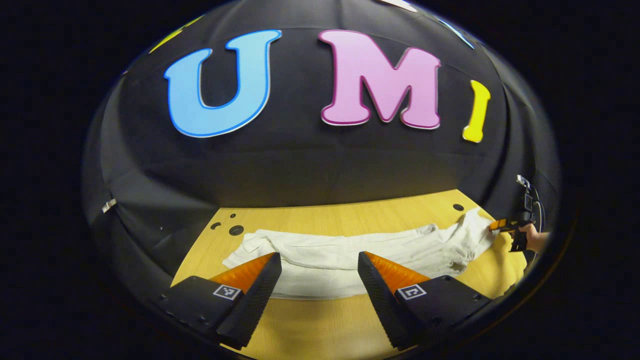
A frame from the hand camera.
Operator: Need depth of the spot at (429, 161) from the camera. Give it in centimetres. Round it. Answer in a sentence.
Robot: Looking through the camera, the spot at (429, 161) is about 44 cm away.
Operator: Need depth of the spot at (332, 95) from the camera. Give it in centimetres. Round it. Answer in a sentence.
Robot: Looking through the camera, the spot at (332, 95) is about 30 cm away.
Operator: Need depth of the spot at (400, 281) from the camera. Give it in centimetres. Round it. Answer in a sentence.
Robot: Looking through the camera, the spot at (400, 281) is about 8 cm away.
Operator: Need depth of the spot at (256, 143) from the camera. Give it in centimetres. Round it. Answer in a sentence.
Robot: Looking through the camera, the spot at (256, 143) is about 36 cm away.
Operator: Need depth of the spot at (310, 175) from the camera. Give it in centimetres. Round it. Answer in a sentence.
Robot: Looking through the camera, the spot at (310, 175) is about 45 cm away.
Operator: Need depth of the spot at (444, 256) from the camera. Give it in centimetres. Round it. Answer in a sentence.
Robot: Looking through the camera, the spot at (444, 256) is about 27 cm away.
